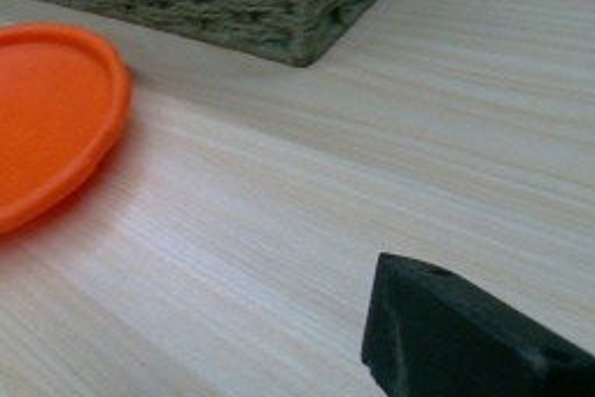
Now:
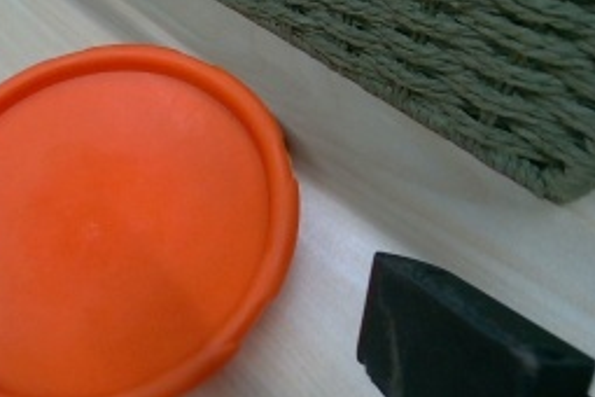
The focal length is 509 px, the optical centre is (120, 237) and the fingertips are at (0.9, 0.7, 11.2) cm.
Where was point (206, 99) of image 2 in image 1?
[68, 49]
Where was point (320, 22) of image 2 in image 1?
out of view
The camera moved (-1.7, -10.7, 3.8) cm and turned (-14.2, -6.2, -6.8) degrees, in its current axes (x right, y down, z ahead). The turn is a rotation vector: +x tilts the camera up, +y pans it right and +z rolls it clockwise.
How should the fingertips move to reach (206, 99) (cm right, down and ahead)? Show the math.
In image 1: (68, 49)
Lens distortion: small
Without the rotation = (68, 49) rotated by (14.2, 6.2, 6.8) degrees = (154, -114)
Shift in y = -114 - 99 = -213 px
Pixels from centre = -114 - 237 = -351 px
Depth = (focal length * move down - pixels from centre * move ahead) / shift = (509 * (-10.7) - (-351) * 3.8) / (-213) = (-5446.3 - (-1333.8)) / (-213) = -4112.5 / (-213) = 19.3 cm
Right of the camera = (x - centre x) * depth / focal length = (206 - 120) * 19.3 / 509 = 3.3 cm
Down from the camera = (y - centre y) * depth / focal length = (99 - 237) * 19.3 / 509 = -5.2 cm
From the fingertips = (right, down, depth) - fingertips = (3.3, -5.2, 19.3) - (0.9, 0.7, 11.2) = (2.4, -5.9, 8.1) cm
Between the fingers? no
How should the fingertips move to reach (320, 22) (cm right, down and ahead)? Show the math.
In image 1: out of view, so can't triangulate
Depth by eye ≈ 18.6 cm
Right of the camera = (x - centre x) * depth / focal length = (320 - 120) * 18.6 / 509 = 7.3 cm
Down from the camera = (y - centre y) * depth / focal length = (22 - 237) * 18.6 / 509 = -7.9 cm
From the fingertips = (right, down, depth) - fingertips = (7.3, -7.9, 18.6) - (0.9, 0.7, 11.2) = (6.4, -8.6, 7.4) cm
Between the fingers? no
